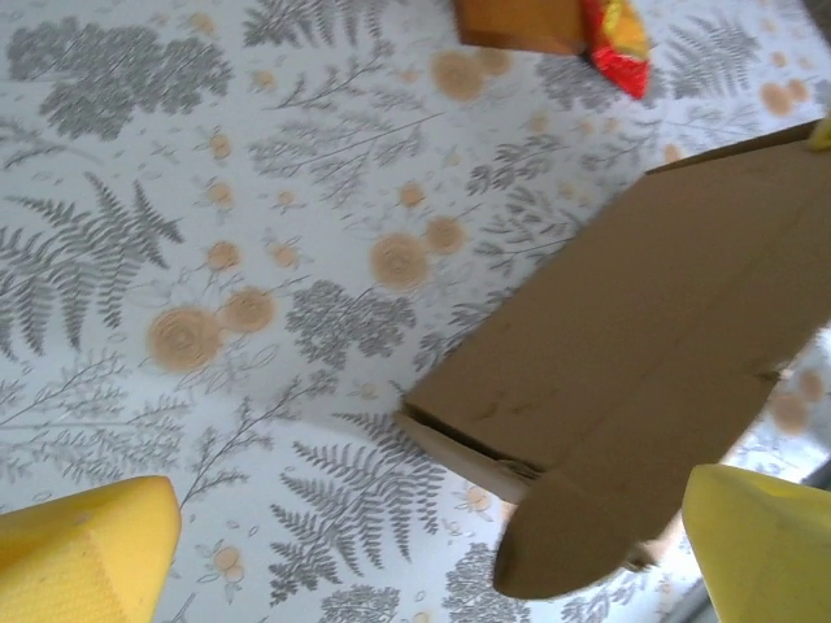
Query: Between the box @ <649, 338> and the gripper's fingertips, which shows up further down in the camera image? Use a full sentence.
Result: In the camera image, the gripper's fingertips appear further down.
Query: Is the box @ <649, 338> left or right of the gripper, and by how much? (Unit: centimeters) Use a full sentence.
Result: I need to move sideways to line up with the box @ <649, 338>, and the move is 9.4 centimeters right.
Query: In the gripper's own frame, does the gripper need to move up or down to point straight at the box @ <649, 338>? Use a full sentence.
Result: For pointing at the box @ <649, 338>, the required vertical shift in the gripper frame is down.
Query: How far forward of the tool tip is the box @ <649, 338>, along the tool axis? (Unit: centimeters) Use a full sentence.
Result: Measured along the approach axis, the fingertips are short of the box @ <649, 338> by 11.7 centimeters.
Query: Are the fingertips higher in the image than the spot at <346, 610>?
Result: Yes.
